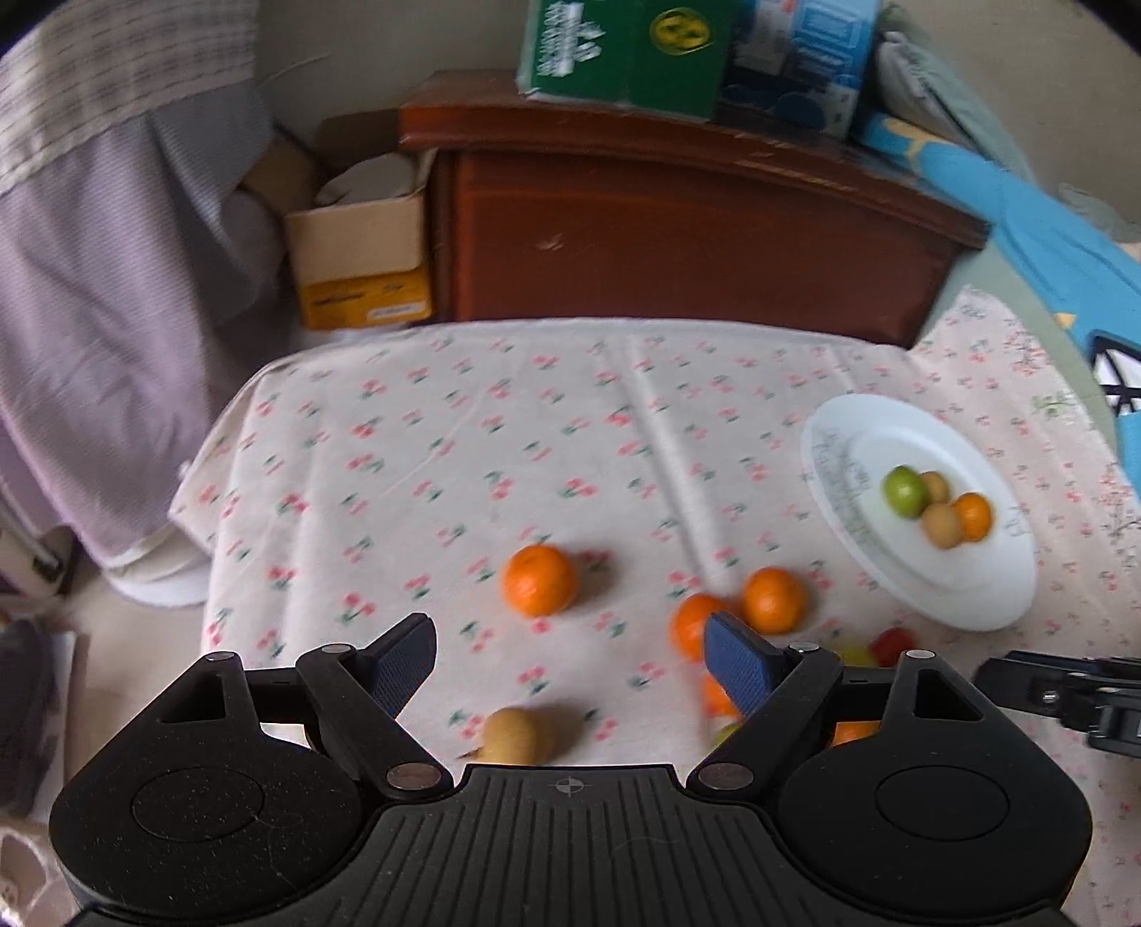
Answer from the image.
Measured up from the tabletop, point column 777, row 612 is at 2 cm.
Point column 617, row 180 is 12 cm above the tabletop.
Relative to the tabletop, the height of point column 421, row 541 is 0 cm.
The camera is 21 cm above the tabletop.
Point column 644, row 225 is 9 cm above the tabletop.
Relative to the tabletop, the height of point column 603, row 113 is 16 cm.
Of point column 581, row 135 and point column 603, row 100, point column 581, row 135 is lower.
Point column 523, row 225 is 8 cm above the tabletop.
